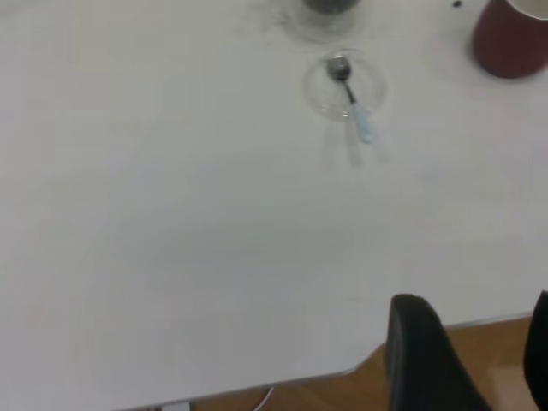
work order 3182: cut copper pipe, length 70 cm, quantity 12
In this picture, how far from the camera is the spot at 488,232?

19.4 in.

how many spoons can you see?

just one

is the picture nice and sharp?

no, it's a bit soft and blurry overall.

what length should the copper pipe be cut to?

the pipe should be cut to 70 cm.

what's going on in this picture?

a gripper is over a white tabletop that has a small spoon with a pale blue handle resting on a clear round dish, with a dark red cup-like object near the top right corner.

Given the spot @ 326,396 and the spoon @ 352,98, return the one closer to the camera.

The spoon.

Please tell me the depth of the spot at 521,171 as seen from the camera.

20.5 in.

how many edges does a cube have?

a cube has 12 edges.

